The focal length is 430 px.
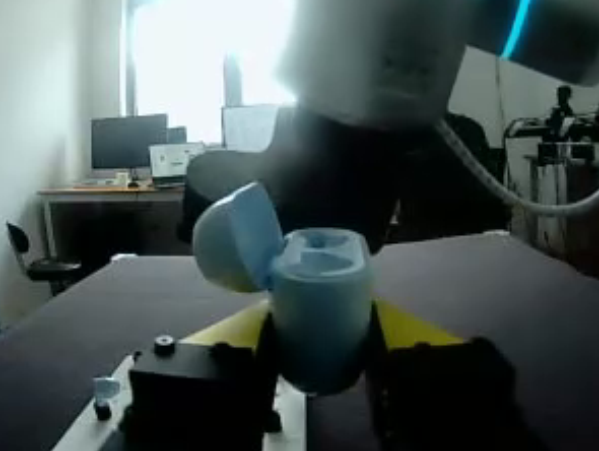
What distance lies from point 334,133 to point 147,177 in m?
2.519

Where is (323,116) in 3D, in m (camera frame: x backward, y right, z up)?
(-0.189, 0.011, 0.049)

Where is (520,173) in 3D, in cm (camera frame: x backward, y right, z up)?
(-243.0, 139.3, 28.2)

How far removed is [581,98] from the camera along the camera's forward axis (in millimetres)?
2165

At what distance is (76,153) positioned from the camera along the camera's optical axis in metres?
2.628

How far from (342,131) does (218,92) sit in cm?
277.5

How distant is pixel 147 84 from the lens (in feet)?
9.219

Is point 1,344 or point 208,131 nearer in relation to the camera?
point 1,344

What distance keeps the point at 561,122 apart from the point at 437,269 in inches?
66.21

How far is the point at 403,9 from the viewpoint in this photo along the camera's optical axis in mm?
150

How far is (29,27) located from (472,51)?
290.6cm

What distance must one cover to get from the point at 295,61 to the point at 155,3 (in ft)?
10.111

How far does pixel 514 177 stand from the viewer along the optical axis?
2.523 meters

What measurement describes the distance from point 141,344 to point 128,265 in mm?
314

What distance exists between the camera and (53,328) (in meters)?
0.419

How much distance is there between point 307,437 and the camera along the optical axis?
25.5 centimetres

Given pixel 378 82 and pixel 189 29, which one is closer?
pixel 378 82

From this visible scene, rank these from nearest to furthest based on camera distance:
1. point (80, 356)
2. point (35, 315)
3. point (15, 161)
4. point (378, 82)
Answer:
1. point (378, 82)
2. point (80, 356)
3. point (35, 315)
4. point (15, 161)

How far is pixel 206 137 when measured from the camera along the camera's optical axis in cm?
284.0

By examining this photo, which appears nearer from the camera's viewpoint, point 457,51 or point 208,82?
point 457,51

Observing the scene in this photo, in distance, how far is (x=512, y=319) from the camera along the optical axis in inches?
14.66

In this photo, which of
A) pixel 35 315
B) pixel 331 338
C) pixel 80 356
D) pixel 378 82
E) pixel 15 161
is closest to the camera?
pixel 331 338

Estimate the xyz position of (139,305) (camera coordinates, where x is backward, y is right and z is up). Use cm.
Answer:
(-50.1, -19.7, -10.5)
